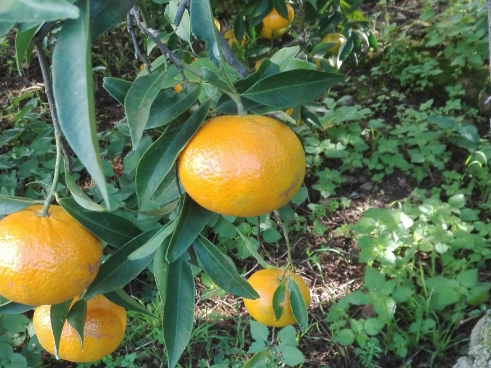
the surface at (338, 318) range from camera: 48.7 in
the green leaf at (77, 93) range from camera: 13.0 in
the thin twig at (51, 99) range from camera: 18.0 in
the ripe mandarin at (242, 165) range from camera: 16.4 in
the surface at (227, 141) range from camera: 16.8 in
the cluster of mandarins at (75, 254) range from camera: 18.0 in
